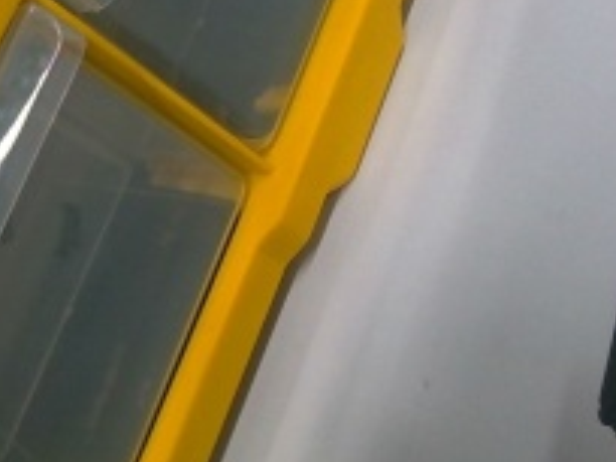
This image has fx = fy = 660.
* **distance camera to the spot at (x=288, y=98):** 196 millimetres.
* **distance from camera to the spot at (x=116, y=360):** 168 millimetres.
* **the spot at (x=421, y=197) distance from the spot at (x=545, y=439):** 71 millimetres.
* **measured depth of the spot at (x=372, y=206):** 195 millimetres.
* **closest between the spot at (x=421, y=197) and the spot at (x=545, y=439):** The spot at (x=545, y=439).
